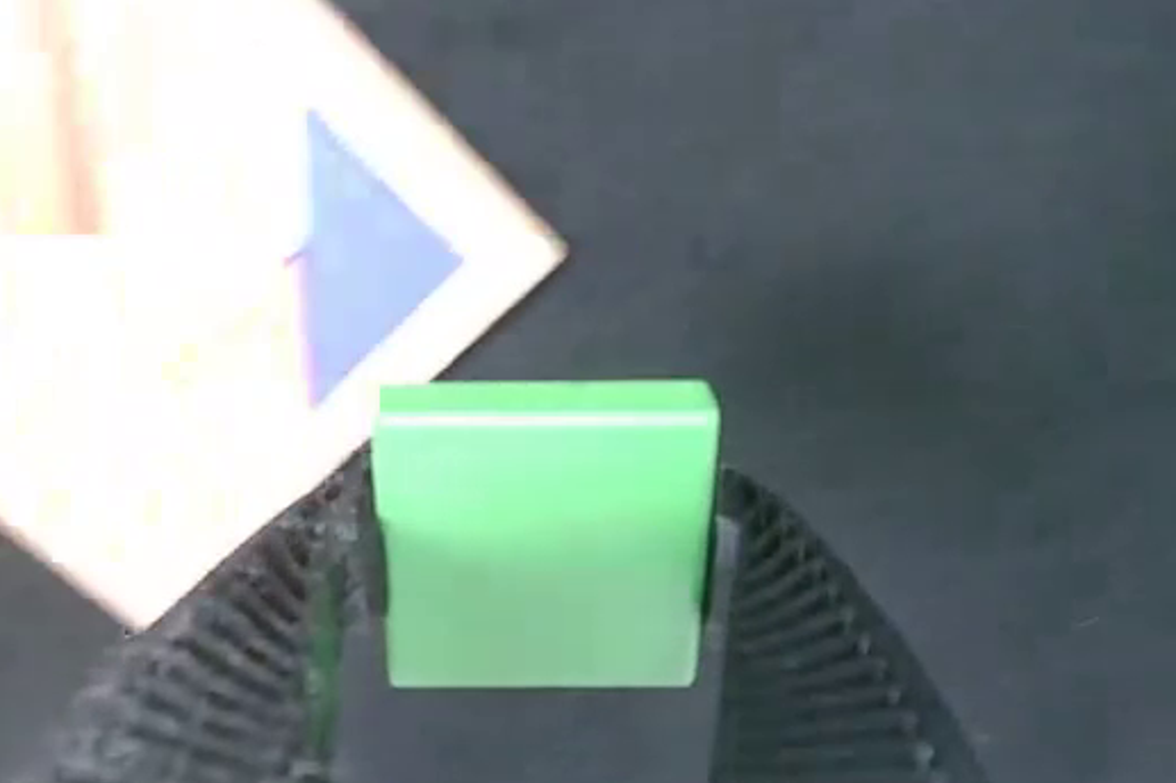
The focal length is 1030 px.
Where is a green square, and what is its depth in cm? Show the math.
Position in the image: (544, 529)
Edges: (383, 534), (708, 534)
Size in the image = 708 - 383 = 325 px
True size ≈ 3.9 cm
Depth = focal length · true size / size in the image = 1030 · 3.9 / 325 = 12.4 cm
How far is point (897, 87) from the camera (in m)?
0.198
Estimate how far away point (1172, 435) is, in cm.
22.8
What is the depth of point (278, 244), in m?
0.200
